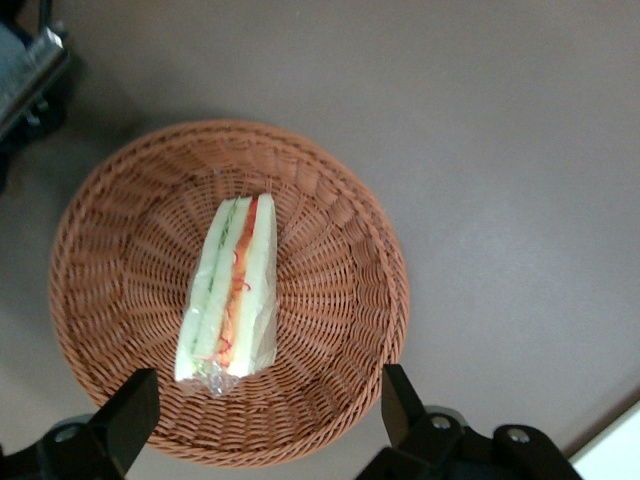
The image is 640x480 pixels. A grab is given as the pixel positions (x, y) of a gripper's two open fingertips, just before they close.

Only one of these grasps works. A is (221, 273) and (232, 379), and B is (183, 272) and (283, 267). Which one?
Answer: B

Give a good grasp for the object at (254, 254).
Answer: [[172, 328], [280, 325]]

